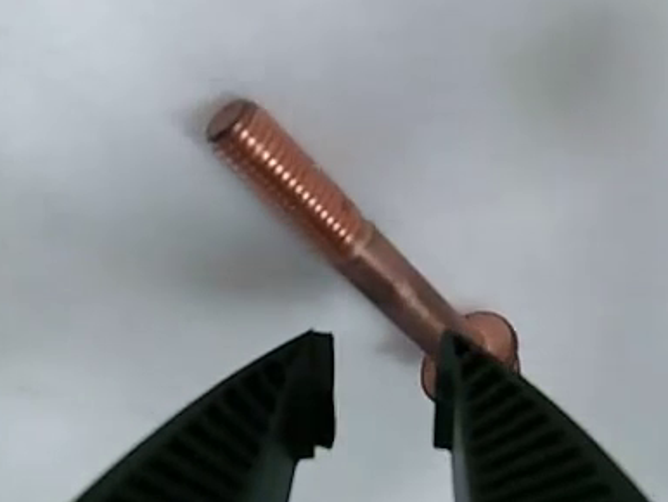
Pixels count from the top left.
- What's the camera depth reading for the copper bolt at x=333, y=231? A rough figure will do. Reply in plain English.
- That's 5 inches.
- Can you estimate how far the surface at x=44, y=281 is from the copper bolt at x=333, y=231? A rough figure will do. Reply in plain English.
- That's roughly 2 inches.
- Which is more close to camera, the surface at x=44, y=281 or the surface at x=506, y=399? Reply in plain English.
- The surface at x=506, y=399 is nearer the lens.
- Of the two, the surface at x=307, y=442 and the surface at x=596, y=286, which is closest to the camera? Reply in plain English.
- Looks like the surface at x=307, y=442.
